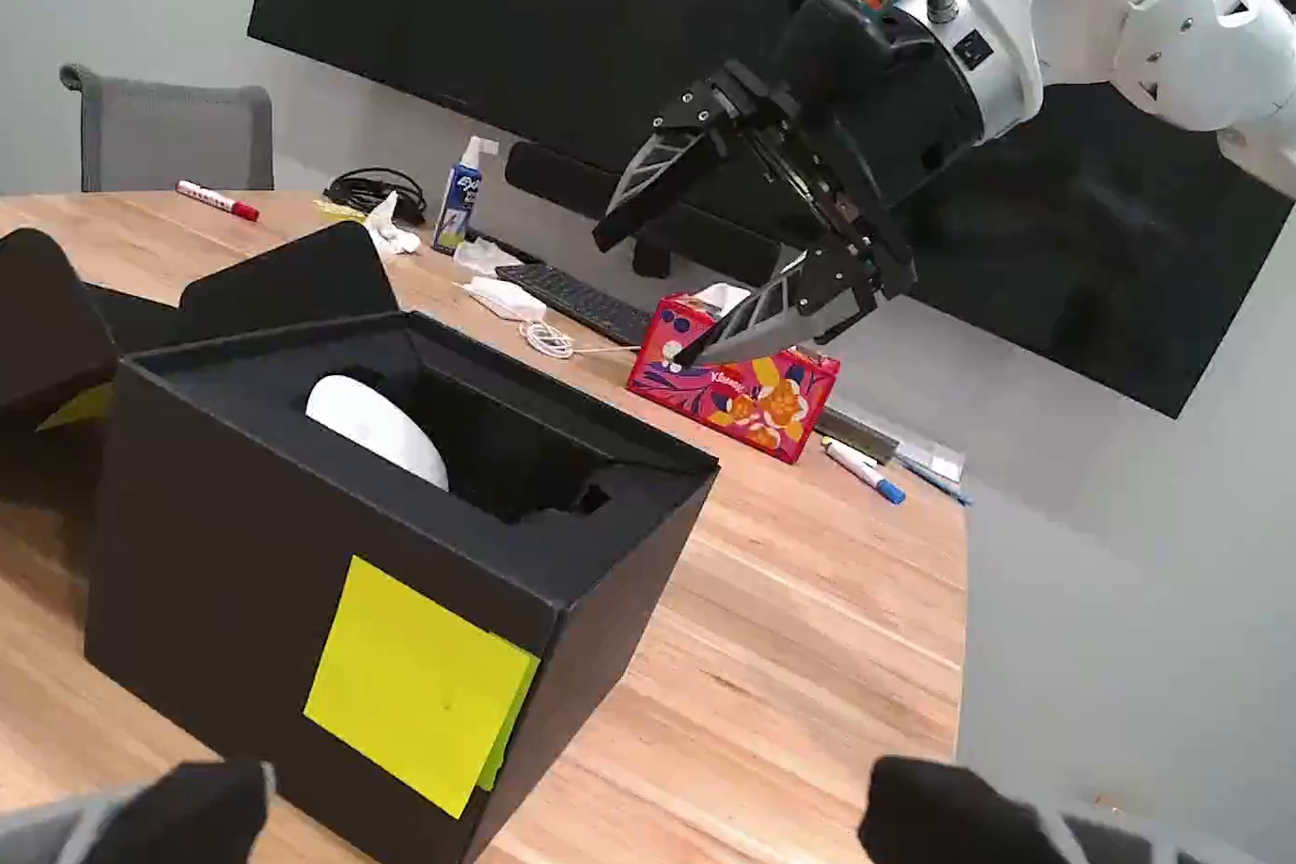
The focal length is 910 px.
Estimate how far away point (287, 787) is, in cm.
39.0
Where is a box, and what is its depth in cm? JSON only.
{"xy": [276, 597], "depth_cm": 36.5}
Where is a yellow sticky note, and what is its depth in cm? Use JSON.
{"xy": [416, 706], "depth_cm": 35.5}
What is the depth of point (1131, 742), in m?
1.54
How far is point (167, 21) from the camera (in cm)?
171.5
